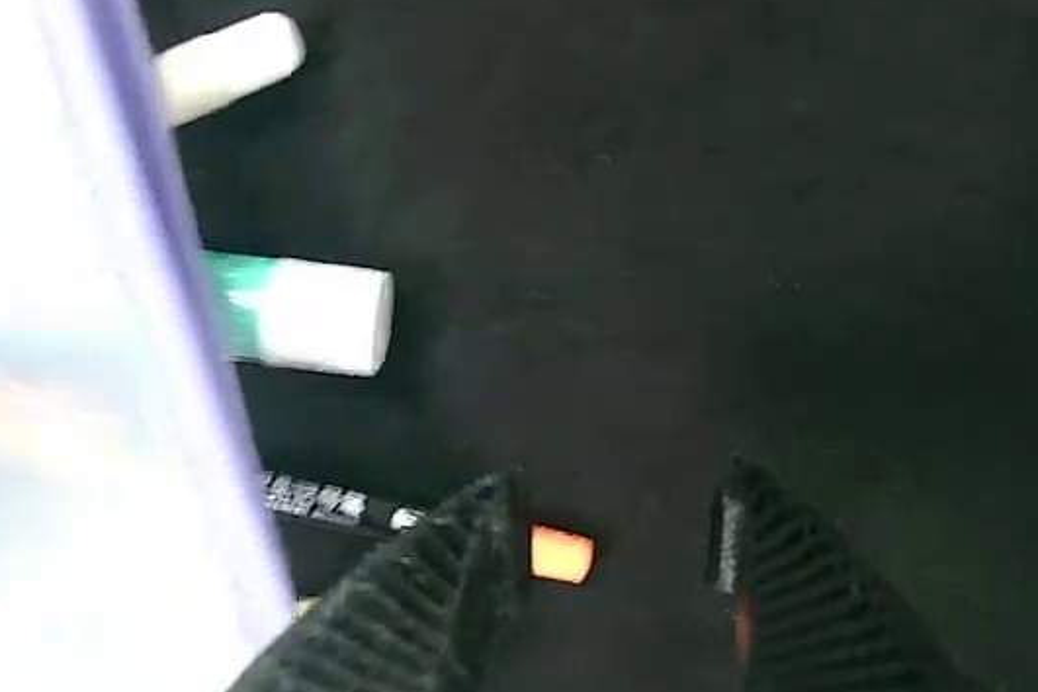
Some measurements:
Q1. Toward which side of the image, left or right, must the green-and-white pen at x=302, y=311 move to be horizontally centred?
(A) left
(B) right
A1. B

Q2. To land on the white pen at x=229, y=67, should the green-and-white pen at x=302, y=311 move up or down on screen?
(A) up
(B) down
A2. A

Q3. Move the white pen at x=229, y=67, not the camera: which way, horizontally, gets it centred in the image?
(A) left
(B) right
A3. B

